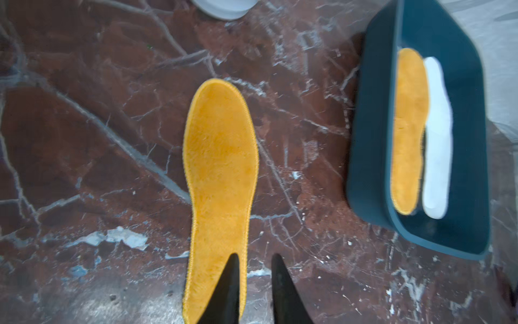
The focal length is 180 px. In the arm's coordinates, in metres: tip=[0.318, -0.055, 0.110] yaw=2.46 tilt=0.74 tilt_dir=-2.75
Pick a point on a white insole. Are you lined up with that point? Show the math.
White insole: at (439, 122)
Where the gripper would land if lowered vertically: (219, 230)
Offset right in the image ≈ 0.334 m
Offset up in the image ≈ 0.139 m
Image right, in the arm's axes = (cos(yaw), sin(yaw)) = (cos(2.46), sin(2.46)) = (-0.777, 0.630)
Image up, in the arm's axes = (-sin(yaw), cos(yaw)) = (-0.630, -0.777)
Move = offset right * image right + offset up * image up = 0.334 * (-0.777, 0.630) + 0.139 * (-0.630, -0.777) = (-0.347, 0.102) m
New position = tip + move = (0.318, -0.055) + (-0.347, 0.102) = (-0.029, 0.047) m
Distance to move = sqrt((-0.347)^2 + 0.102^2) = 0.362 m
Lined up (within 0.02 m)? 0.362 >= 0.02, so no
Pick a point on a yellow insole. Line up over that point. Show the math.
Yellow insole: at (220, 145)
Where the gripper would land if lowered vertically: (219, 230)
Offset right in the image ≈ -0.002 m
Offset up in the image ≈ 0.081 m
Image right, in the arm's axes = (cos(yaw), sin(yaw)) = (cos(2.46), sin(2.46)) = (-0.777, 0.630)
Image up, in the arm's axes = (-sin(yaw), cos(yaw)) = (-0.630, -0.777)
Move = offset right * image right + offset up * image up = -0.002 * (-0.777, 0.630) + 0.081 * (-0.630, -0.777) = (-0.049, -0.064) m
New position = tip + move = (0.318, -0.055) + (-0.049, -0.064) = (0.269, -0.119) m
Distance to move = sqrt((-0.049)^2 + (-0.064)^2) = 0.081 m
Lined up to begin with (within 0.02 m)? 0.081 >= 0.02, so no
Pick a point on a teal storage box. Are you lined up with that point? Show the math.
Teal storage box: at (414, 24)
Where the gripper would land if lowered vertically: (219, 230)
Offset right in the image ≈ 0.312 m
Offset up in the image ≈ 0.301 m
Image right, in the arm's axes = (cos(yaw), sin(yaw)) = (cos(2.46), sin(2.46)) = (-0.777, 0.630)
Image up, in the arm's axes = (-sin(yaw), cos(yaw)) = (-0.630, -0.777)
Move = offset right * image right + offset up * image up = 0.312 * (-0.777, 0.630) + 0.301 * (-0.630, -0.777) = (-0.432, -0.037) m
New position = tip + move = (0.318, -0.055) + (-0.432, -0.037) = (-0.114, -0.092) m
Distance to move = sqrt((-0.432)^2 + (-0.037)^2) = 0.434 m
Lined up (within 0.02 m)? 0.434 >= 0.02, so no
